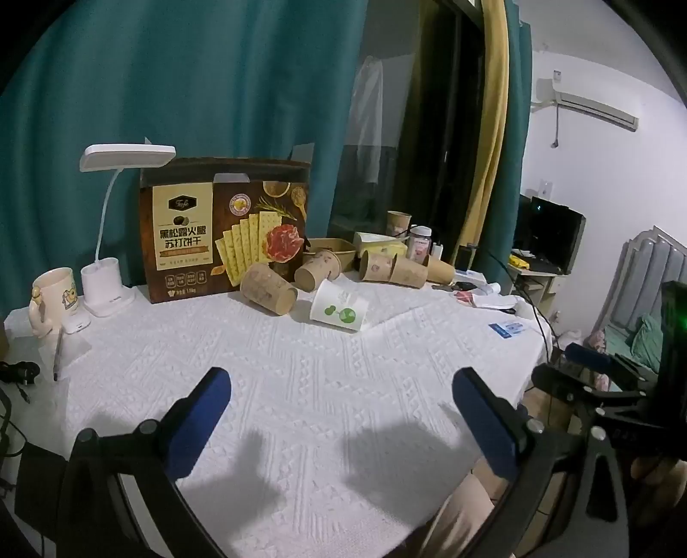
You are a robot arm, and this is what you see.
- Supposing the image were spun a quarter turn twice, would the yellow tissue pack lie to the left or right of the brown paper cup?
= left
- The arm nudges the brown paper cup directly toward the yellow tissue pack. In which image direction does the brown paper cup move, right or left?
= right
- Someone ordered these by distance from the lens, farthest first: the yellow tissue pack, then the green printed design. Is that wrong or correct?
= correct
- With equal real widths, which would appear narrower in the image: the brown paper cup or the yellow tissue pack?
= the yellow tissue pack
